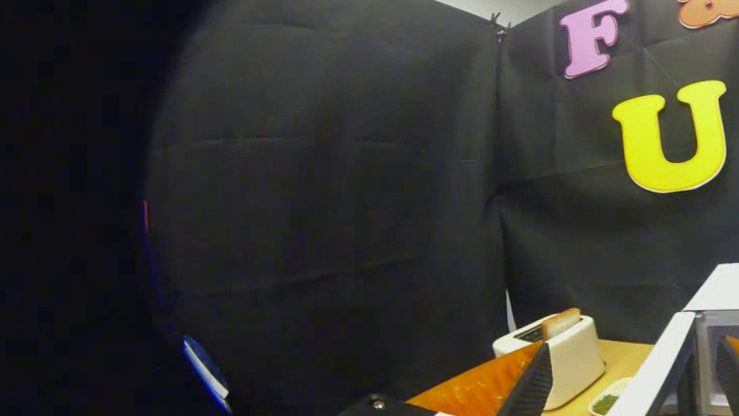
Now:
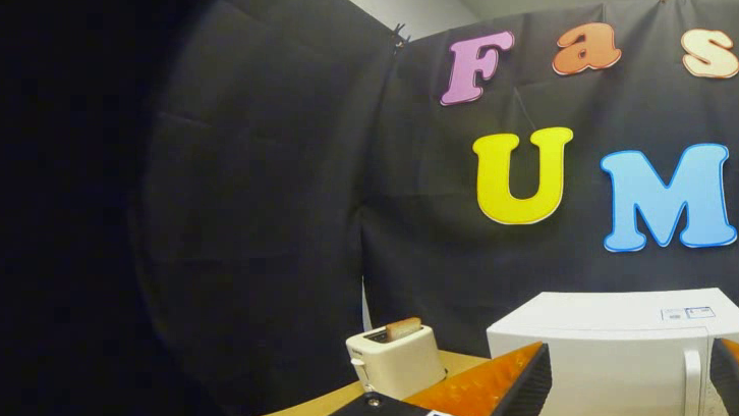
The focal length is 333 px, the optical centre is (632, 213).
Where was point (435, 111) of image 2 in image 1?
[560, 86]
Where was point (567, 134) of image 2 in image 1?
[719, 86]
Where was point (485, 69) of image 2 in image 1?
[605, 36]
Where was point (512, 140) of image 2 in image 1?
[656, 101]
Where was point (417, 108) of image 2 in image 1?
[541, 86]
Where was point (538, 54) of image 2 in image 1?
[659, 14]
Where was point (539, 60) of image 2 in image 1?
[662, 19]
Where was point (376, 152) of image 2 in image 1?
[502, 136]
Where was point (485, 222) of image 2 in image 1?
[638, 194]
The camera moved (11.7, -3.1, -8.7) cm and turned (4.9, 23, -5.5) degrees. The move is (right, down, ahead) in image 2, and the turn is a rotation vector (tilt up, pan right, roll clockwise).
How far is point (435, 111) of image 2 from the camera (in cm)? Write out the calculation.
In image 1: (560, 86)
Lens distortion: too large to triangulate
Depth: about 97.1 cm
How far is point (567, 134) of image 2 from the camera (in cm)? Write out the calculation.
In image 1: (719, 86)
Lens distortion: too large to triangulate
Depth: about 94.8 cm
